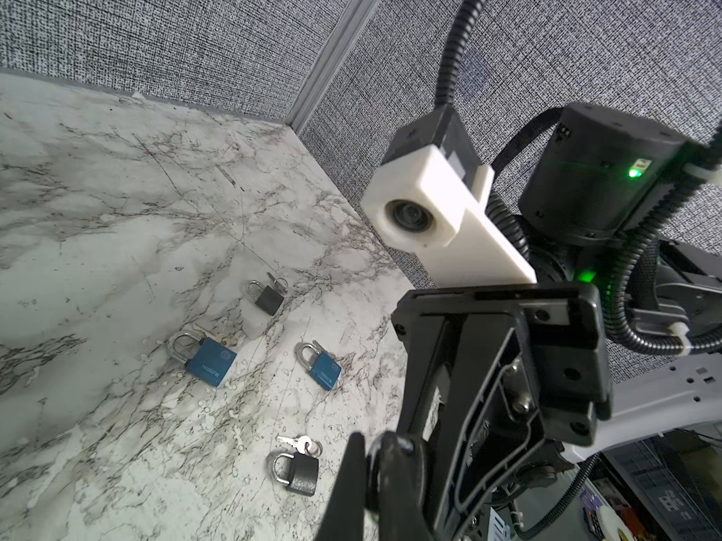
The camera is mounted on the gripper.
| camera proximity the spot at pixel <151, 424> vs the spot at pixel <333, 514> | the spot at pixel <333, 514> |
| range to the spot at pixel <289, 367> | 37.3 cm |
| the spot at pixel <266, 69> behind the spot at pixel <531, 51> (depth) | 8.7 cm |
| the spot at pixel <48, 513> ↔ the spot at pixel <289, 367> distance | 21.2 cm |
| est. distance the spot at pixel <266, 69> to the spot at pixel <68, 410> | 64.8 cm |
